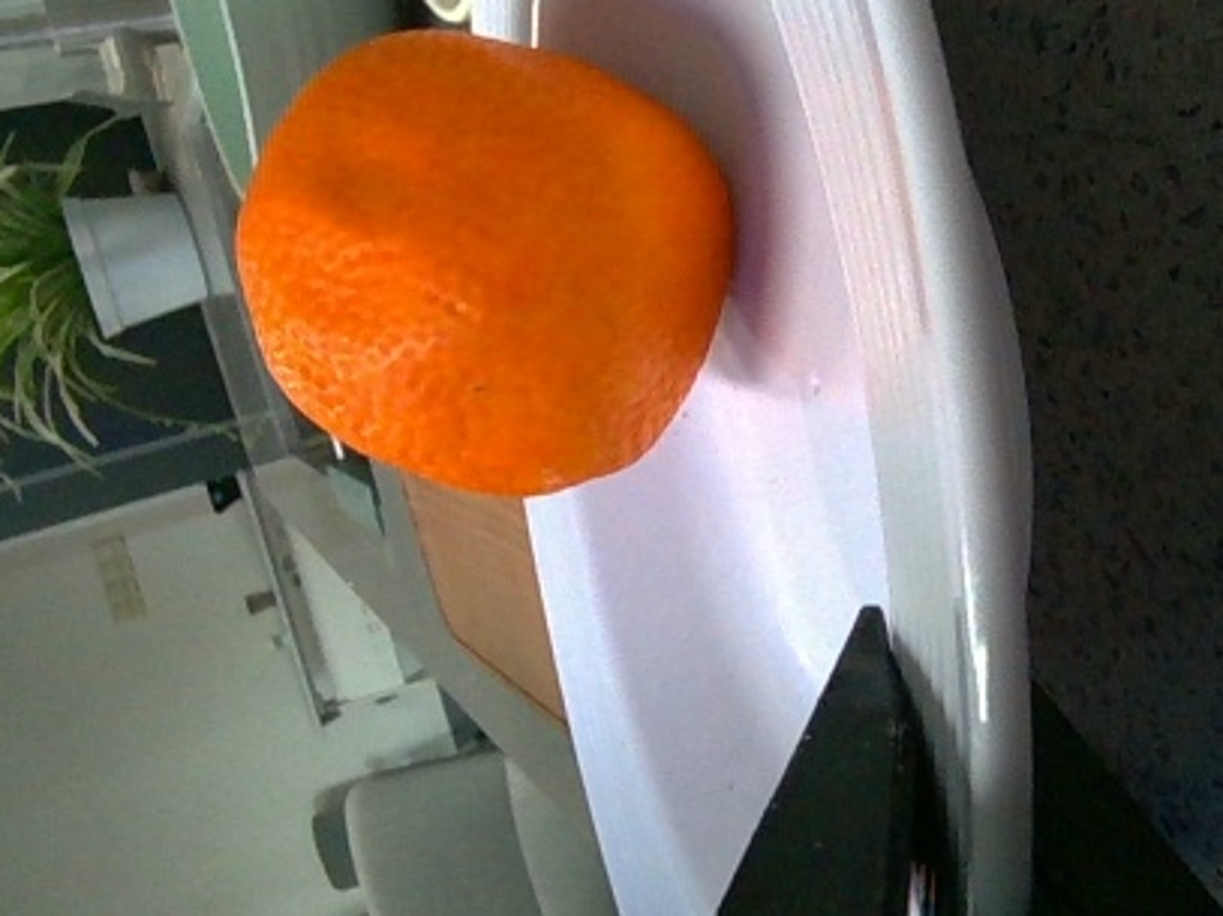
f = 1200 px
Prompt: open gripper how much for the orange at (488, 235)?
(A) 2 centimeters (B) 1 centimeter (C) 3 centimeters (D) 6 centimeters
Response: D

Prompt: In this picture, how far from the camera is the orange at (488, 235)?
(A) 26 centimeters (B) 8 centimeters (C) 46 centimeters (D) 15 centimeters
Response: D

